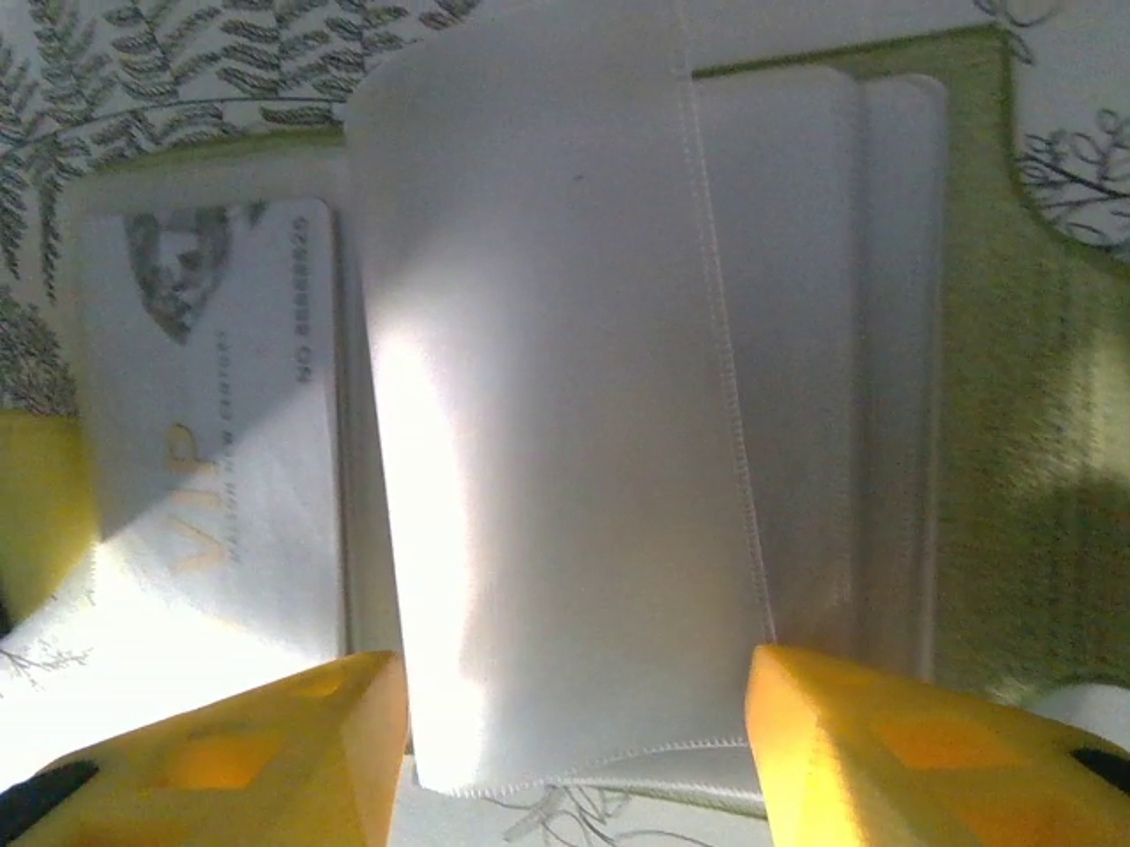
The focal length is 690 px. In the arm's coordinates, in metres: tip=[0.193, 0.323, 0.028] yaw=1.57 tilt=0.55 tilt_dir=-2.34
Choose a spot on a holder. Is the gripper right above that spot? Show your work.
Holder: at (1026, 404)
Going straight down, the gripper lands at: (584, 679)
Offset right in the image ≈ 0.053 m
Offset up in the image ≈ 0.037 m
Image right, in the arm's axes = (cos(yaw), sin(yaw)) = (cos(1.57), sin(1.57)) = (0.001, 1.000)
Image up, in the arm's axes = (-sin(yaw), cos(yaw)) = (-1.000, 0.001)
Move = offset right × image right + offset up × image up = 0.053 × (0.001, 1.000) + 0.037 × (-1.000, 0.001) = (-0.037, 0.053) m
Target = tip + move = (0.193, 0.323) + (-0.037, 0.053) = (0.156, 0.376) m
Distance to move = √((-0.037)² + 0.053²) = 0.065 m
Lined up (within 0.02 m)? 0.065 ≥ 0.02, so no
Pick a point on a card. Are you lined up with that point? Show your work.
Card: at (210, 404)
Going straight down, the gripper lands at: (584, 679)
Offset right in the image ≈ -0.066 m
Offset up in the image ≈ 0.038 m
Image right, in the arm's axes = (cos(yaw), sin(yaw)) = (cos(1.57), sin(1.57)) = (0.001, 1.000)
Image up, in the arm's axes = (-sin(yaw), cos(yaw)) = (-1.000, 0.001)
Move = offset right × image right + offset up × image up = -0.066 × (0.001, 1.000) + 0.038 × (-1.000, 0.001) = (-0.038, -0.066) m
Target = tip + move = (0.193, 0.323) + (-0.038, -0.066) = (0.155, 0.257) m
Distance to move = √((-0.038)² + (-0.066)²) = 0.076 m
Lined up (within 0.02 m)? 0.076 ≥ 0.02, so no
